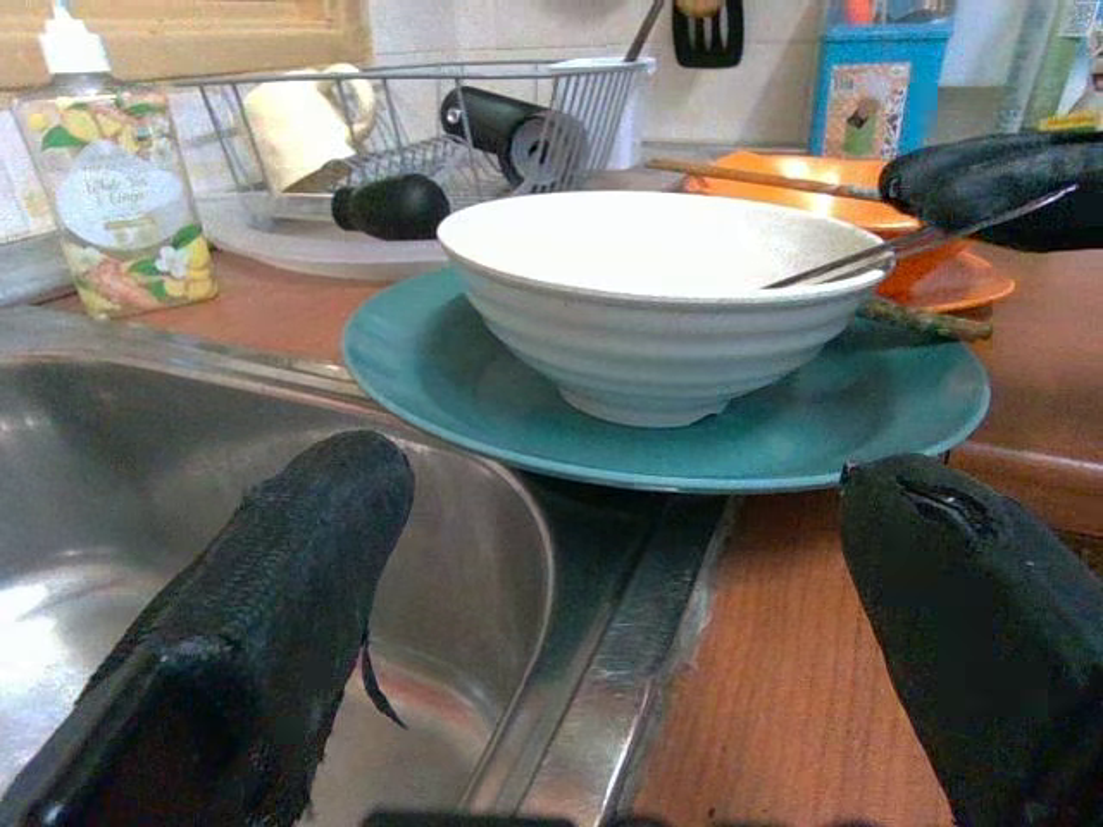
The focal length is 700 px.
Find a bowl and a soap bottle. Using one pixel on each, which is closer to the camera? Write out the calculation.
Bowl: at (667, 360), depth ≈ 20.7 cm
Soap bottle: at (97, 133), depth ≈ 36.2 cm
Depths: 20.7 < 36.2
Answer: bowl
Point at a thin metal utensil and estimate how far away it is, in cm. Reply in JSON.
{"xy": [924, 240], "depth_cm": 21.9}
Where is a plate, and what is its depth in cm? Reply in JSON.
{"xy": [886, 391], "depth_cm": 25.5}
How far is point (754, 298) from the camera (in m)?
0.187
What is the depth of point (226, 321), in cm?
39.3
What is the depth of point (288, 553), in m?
0.068
